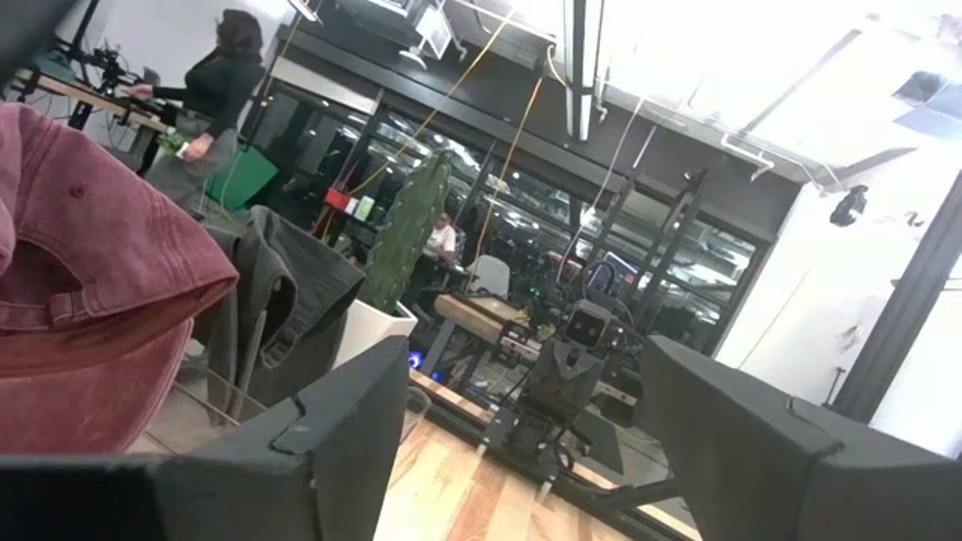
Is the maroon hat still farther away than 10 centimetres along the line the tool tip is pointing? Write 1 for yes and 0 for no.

1

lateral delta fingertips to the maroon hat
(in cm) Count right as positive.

-25.1

